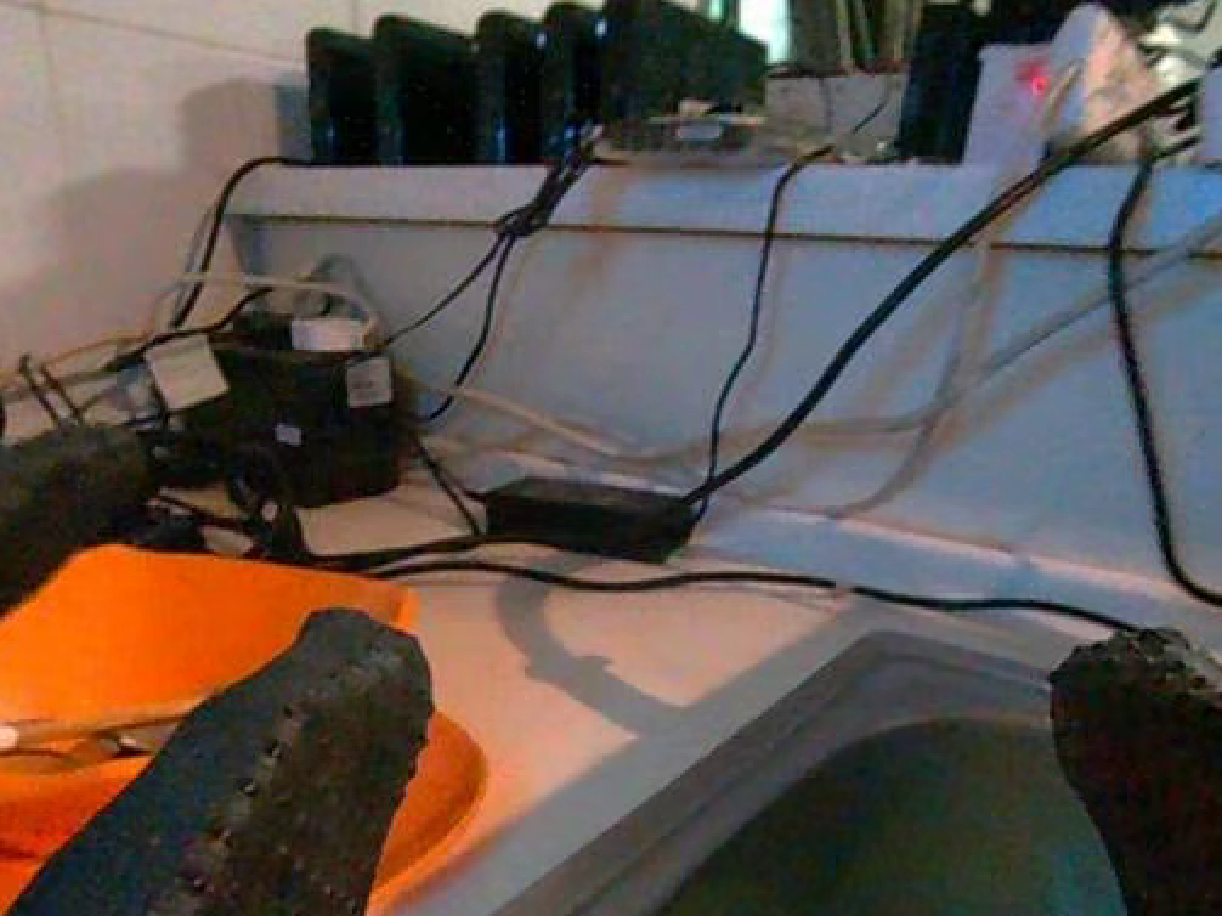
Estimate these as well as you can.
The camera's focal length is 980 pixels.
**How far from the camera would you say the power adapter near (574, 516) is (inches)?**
23.7

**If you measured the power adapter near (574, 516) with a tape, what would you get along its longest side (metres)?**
0.137

